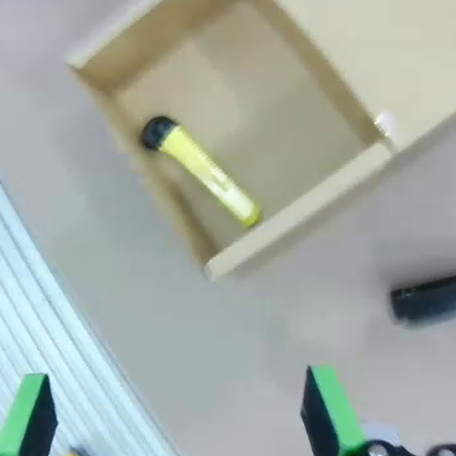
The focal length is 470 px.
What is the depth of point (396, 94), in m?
0.324
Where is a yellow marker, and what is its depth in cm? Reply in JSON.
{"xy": [200, 173], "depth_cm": 45.4}
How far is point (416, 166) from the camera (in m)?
0.399
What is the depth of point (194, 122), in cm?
46.5
